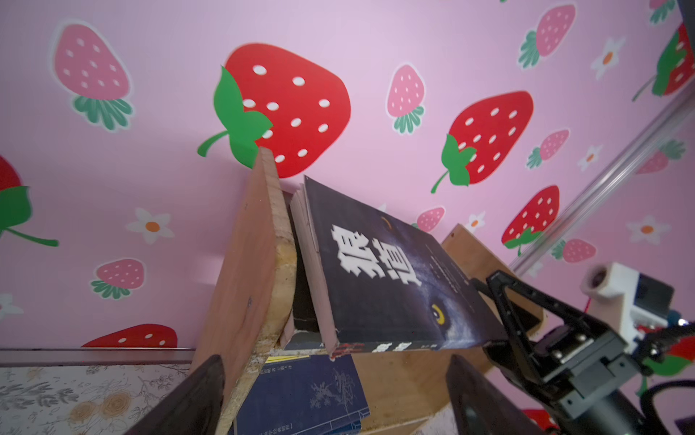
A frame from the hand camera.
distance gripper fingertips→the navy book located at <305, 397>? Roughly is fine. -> The navy book located at <305, 397> sits 27 centimetres from the gripper's fingertips.
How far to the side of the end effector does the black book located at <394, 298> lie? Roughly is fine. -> Compared with the fingertips, the black book located at <394, 298> sits off to the side by 4 centimetres right.
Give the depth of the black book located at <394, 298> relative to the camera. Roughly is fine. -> In camera coordinates, the black book located at <394, 298> has a depth of 19 centimetres.
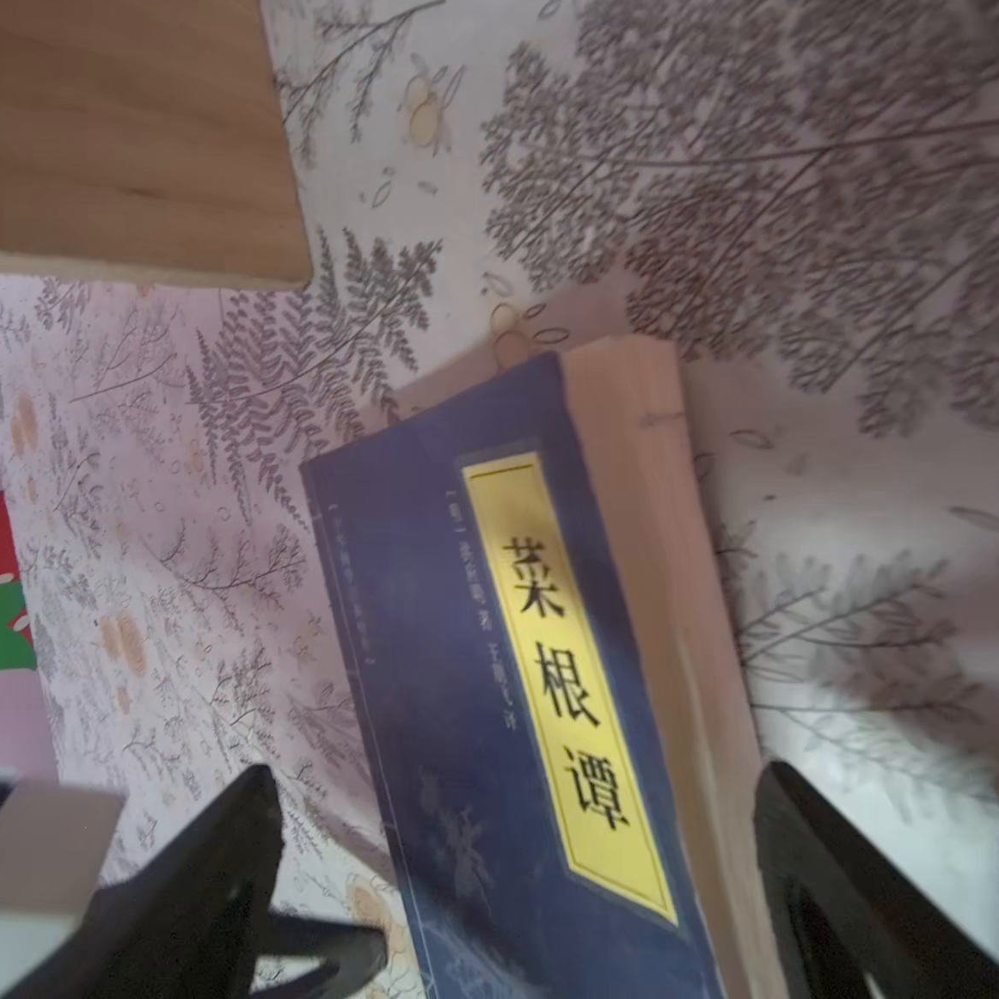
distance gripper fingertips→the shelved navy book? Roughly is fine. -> The shelved navy book sits 4 centimetres from the gripper's fingertips.
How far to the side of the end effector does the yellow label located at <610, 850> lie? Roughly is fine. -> Compared with the fingertips, the yellow label sits off to the side by 2 centimetres right.
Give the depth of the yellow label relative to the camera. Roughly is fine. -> In camera coordinates, the yellow label has a depth of 12 centimetres.
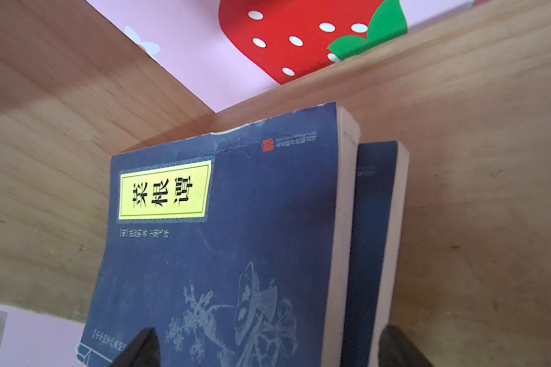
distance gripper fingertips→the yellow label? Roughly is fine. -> The yellow label sits 12 centimetres from the gripper's fingertips.
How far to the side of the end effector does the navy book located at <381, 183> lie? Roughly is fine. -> Compared with the fingertips, the navy book located at <381, 183> sits off to the side by 4 centimetres right.
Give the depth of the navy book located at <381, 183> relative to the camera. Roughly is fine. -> In camera coordinates, the navy book located at <381, 183> has a depth of 13 centimetres.
